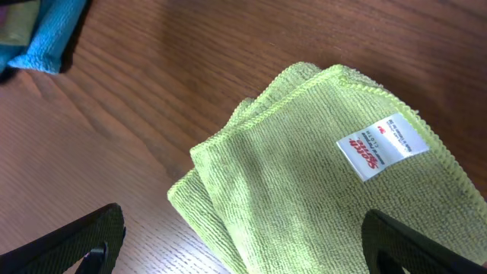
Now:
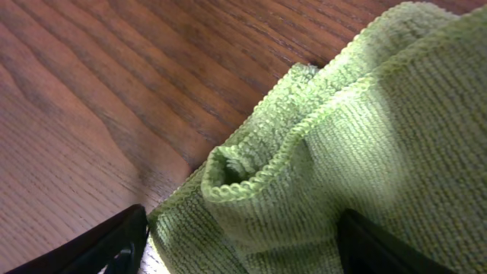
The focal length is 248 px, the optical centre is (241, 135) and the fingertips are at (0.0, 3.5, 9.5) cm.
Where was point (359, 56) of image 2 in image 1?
[277, 89]
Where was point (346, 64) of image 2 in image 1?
[270, 93]
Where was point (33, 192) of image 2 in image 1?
[103, 187]
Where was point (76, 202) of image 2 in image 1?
[129, 191]
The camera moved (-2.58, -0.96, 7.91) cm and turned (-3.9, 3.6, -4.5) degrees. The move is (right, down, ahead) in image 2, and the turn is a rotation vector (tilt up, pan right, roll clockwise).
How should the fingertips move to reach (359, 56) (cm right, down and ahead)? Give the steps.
In image 1: (277, 89)
Lens distortion: small
With the camera's turn undone = (277, 89) rotated by (3.9, -3.6, 4.5) degrees = (266, 74)
Disparity in x = 266 - 359 = -93 px
Pixels from centre = 266 - 241 = 25 px
Depth = (focal length * move right - pixels from centre * move ahead) / disparity = (248 * (-2.58) - 25 * 7.91) / (-93) = (-639.84 - 197.75) / (-93) = -837.59 / (-93) = 9.0 cm
Right of the camera = (x - centre x) * depth / focal length = (359 - 241) * 9.0 / 248 = 4.3 cm
Down from the camera = (y - centre y) * depth / focal length = (56 - 135) * 9.0 / 248 = -2.9 cm
From the fingertips = (right, down, depth) - fingertips = (4.3, -2.9, 9.0) - (0.0, 3.5, 9.5) = (4.3, -6.4, -0.5) cm
Would closing now pinch that exact spot? no
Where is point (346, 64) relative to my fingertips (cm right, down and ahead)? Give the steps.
In image 1: (270, 93)
Lens distortion: small
With the camera's turn undone = (270, 93) rotated by (3.9, -3.6, 4.5) degrees = (258, 78)
Disparity in x = 258 - 346 = -88 px
Pixels from centre = 258 - 241 = 17 px
Depth = (focal length * move right - pixels from centre * move ahead) / disparity = (248 * (-2.58) - 17 * 7.91) / (-88) = (-639.84 - 134.47) / (-88) = -774.31 / (-88) = 8.8 cm
Right of the camera = (x - centre x) * depth / focal length = (346 - 241) * 8.8 / 248 = 3.7 cm
Down from the camera = (y - centre y) * depth / focal length = (64 - 135) * 8.8 / 248 = -2.5 cm
From the fingertips = (right, down, depth) - fingertips = (3.7, -2.5, 8.8) - (0.0, 3.5, 9.5) = (3.7, -6.0, -0.7) cm
Would closing now pinch that exact spot? no
